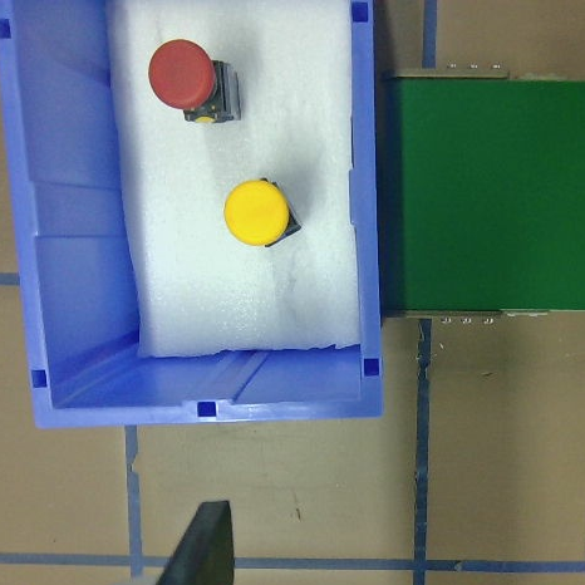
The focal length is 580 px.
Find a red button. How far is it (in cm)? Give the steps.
Pixel: (182, 68)
Endpoints: (157, 49), (206, 99)
Apparent size = sqrt((206 - 157)**2 + (99 - 49)**2) = 70 px
Physical size ~ 3.9 cm
Distance = focal length * physical size / apparent size = 580 * 3.9 / 70 = 32.3 cm
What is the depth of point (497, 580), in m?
0.490
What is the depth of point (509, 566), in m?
0.488
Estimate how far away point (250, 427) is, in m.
0.475
